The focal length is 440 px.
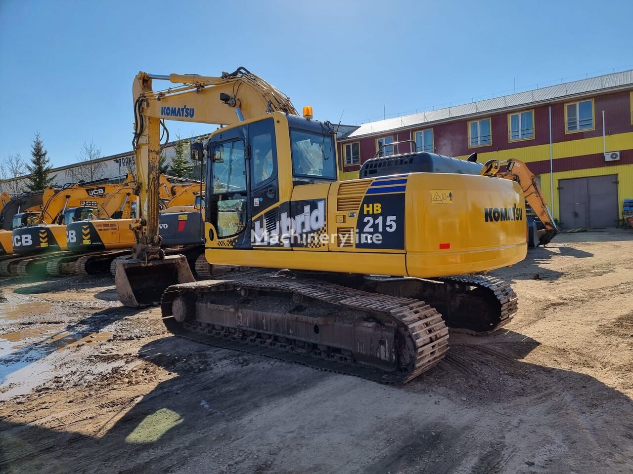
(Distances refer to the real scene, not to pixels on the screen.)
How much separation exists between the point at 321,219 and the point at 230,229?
61.5 inches

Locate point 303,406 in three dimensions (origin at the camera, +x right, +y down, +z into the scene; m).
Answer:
(-0.11, 1.52, 3.97)

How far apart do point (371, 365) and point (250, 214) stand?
2371 mm

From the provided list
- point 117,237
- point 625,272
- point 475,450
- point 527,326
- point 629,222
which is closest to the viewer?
point 475,450

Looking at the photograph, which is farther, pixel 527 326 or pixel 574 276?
pixel 574 276

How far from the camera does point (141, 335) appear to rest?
22.2ft

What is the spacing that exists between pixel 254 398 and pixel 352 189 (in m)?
2.32

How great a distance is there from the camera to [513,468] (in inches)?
115

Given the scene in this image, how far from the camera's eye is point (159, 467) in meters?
3.07

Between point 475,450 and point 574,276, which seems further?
point 574,276

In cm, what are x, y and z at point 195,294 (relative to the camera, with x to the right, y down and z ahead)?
(-182, 86, 664)

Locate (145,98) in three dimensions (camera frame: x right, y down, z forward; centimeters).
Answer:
(-316, -256, 817)

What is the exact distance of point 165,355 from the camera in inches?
223

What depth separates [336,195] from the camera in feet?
15.8

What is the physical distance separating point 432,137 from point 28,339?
23428 millimetres

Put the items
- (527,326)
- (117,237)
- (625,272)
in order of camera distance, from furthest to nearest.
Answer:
(117,237) → (625,272) → (527,326)

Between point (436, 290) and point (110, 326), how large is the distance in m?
5.35

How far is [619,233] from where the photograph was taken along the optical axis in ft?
62.3

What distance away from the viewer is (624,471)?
111 inches

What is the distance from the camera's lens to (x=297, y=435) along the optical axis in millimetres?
3465

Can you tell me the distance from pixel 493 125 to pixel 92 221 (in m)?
20.7

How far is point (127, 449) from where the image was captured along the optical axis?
3.35m
